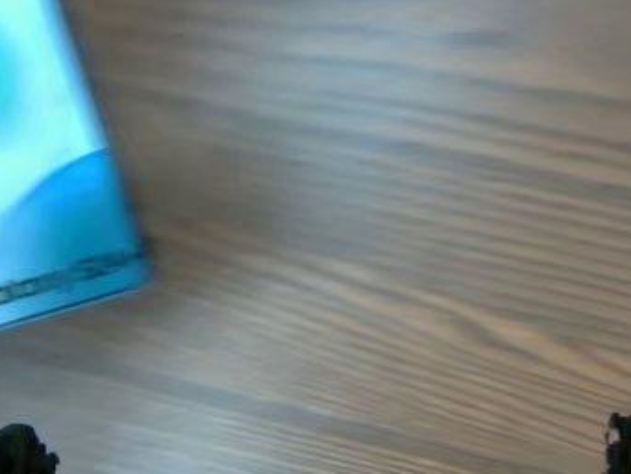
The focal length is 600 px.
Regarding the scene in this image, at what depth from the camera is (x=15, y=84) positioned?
22.1cm

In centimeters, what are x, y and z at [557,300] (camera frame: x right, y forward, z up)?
(12.1, 29.5, -3.2)

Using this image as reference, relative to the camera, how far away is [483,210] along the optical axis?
0.907 ft

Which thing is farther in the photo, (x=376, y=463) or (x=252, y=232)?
(x=376, y=463)

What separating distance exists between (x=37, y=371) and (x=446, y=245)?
0.187m

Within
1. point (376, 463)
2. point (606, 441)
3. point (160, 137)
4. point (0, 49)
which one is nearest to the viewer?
point (0, 49)

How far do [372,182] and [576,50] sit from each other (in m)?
0.110

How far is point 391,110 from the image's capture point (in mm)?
257

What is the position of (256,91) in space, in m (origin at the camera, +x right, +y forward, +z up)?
(-0.024, 0.246, 0.059)

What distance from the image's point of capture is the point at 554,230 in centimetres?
28.6

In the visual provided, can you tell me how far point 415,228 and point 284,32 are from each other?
4.01 inches

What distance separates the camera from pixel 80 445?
0.268 m

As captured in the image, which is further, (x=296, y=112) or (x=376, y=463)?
(x=376, y=463)

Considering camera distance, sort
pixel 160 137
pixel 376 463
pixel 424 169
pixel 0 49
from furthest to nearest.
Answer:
pixel 376 463
pixel 424 169
pixel 160 137
pixel 0 49

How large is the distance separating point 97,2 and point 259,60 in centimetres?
6.4

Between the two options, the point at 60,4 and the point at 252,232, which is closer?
the point at 60,4

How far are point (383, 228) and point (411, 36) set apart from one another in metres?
0.083

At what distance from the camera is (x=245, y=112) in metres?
0.247

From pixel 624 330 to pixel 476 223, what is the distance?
0.107 m

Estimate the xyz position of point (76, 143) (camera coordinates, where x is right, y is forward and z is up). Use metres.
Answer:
(-0.090, 0.229, 0.035)

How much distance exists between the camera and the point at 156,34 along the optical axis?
0.234m

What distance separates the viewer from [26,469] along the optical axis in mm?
91

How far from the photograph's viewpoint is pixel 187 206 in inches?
9.92
